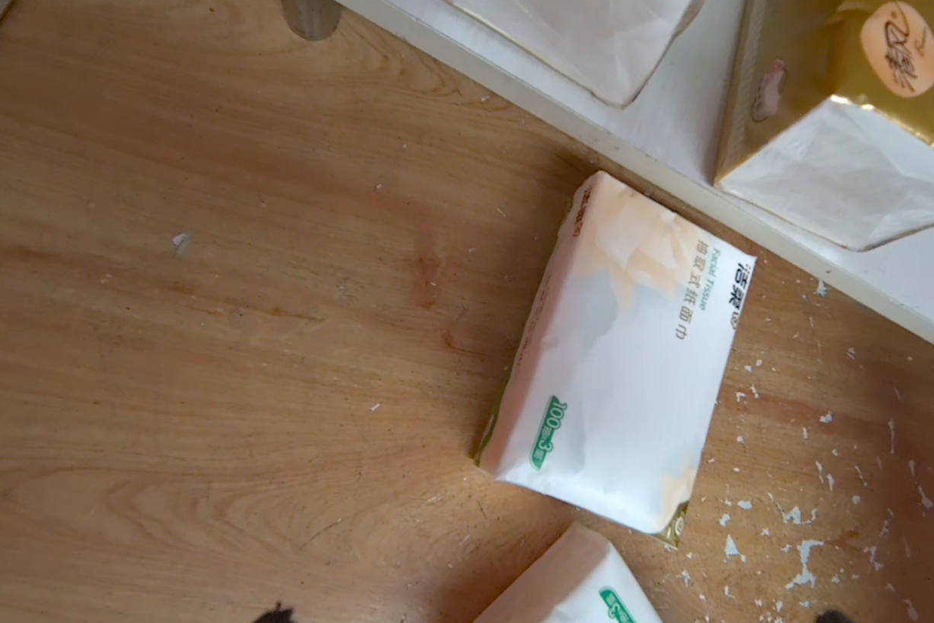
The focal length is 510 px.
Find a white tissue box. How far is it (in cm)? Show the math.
Pixel: (600, 420)
Opposite edges: (574, 504), (680, 217)
Span in the image = √((680 - 574)² + (504 - 217)²) = 306 px
Physical span ≈ 12.9 cm
Distance from the camera = focal length × physical span / span in the image = 510 × 12.9 / 306 = 21.5 cm
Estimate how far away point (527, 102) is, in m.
0.220
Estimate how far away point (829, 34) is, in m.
0.176
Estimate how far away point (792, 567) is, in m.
0.294
